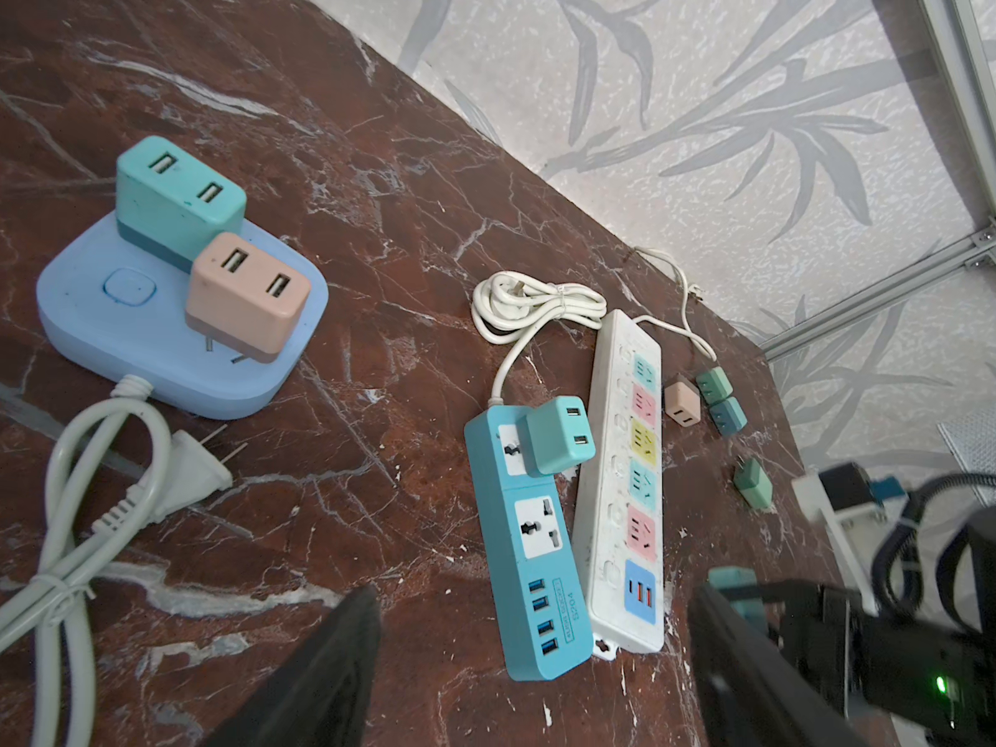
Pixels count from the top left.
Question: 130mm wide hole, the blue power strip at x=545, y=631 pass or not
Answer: Yes.

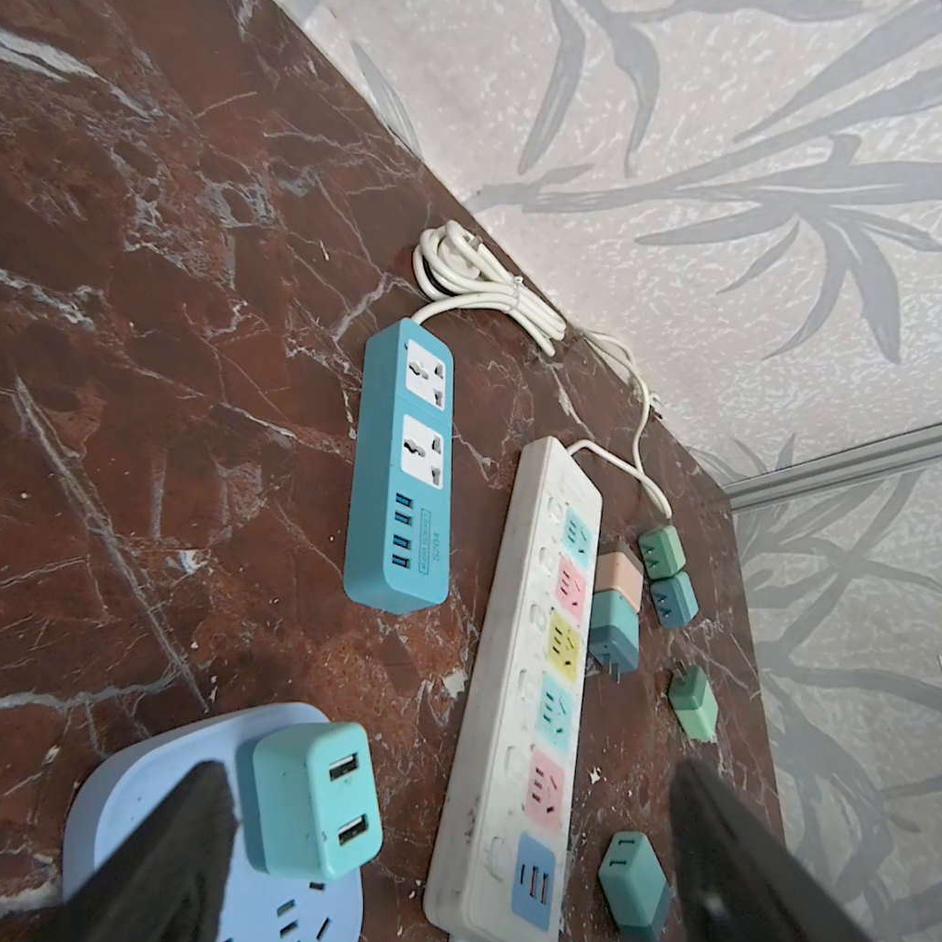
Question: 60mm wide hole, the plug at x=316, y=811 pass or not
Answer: Yes.

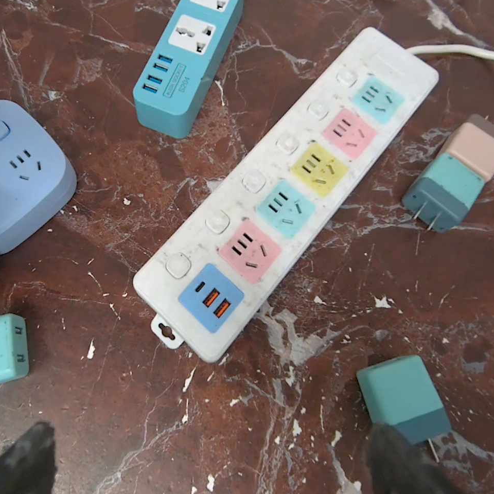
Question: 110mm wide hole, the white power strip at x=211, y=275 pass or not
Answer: Yes.

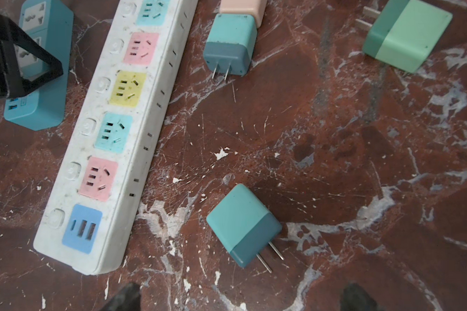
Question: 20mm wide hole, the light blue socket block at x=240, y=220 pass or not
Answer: No.

